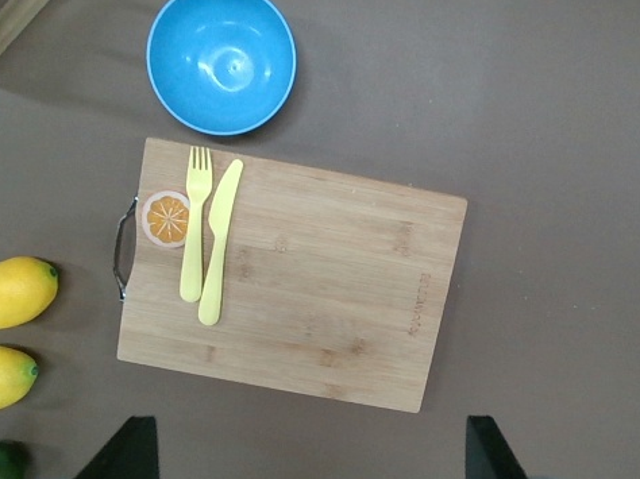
### open gripper how much for the orange at [166, 209] (metres)?
Roughly 0.045 meters.

